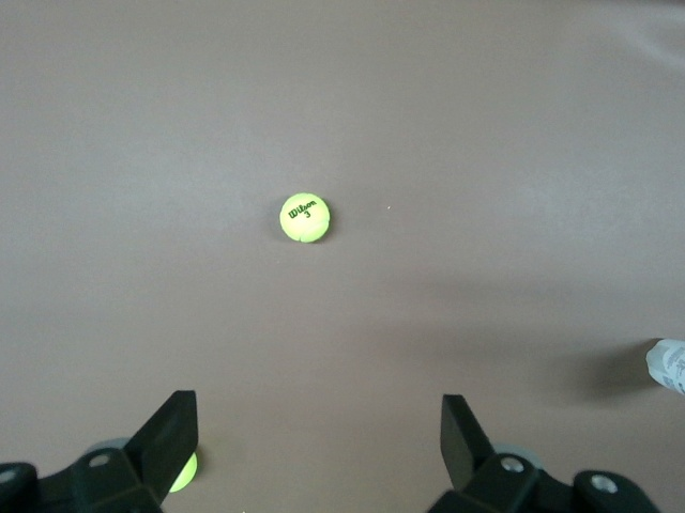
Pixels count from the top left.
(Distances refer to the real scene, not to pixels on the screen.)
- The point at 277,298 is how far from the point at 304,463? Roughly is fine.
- approx. 26 centimetres
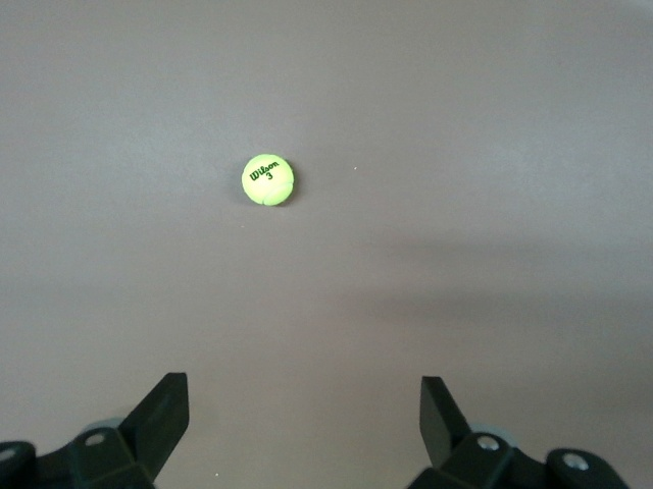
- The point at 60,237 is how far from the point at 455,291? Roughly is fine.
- approx. 59 centimetres
